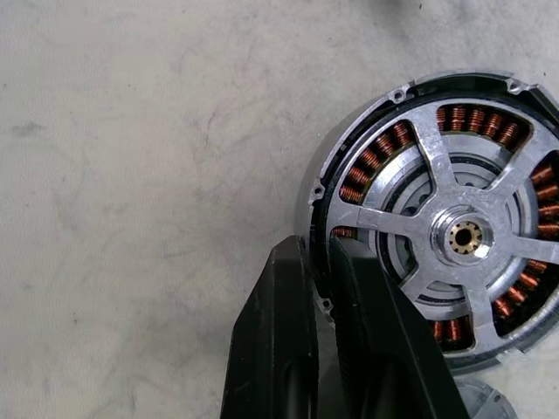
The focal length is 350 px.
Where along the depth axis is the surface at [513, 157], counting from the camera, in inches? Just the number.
3.9
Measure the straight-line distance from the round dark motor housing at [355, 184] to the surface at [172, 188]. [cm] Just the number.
5.8
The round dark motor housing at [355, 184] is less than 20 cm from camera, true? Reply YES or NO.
YES
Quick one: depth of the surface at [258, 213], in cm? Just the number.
11.9
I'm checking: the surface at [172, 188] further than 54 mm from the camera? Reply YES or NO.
YES
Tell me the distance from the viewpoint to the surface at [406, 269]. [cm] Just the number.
10.3
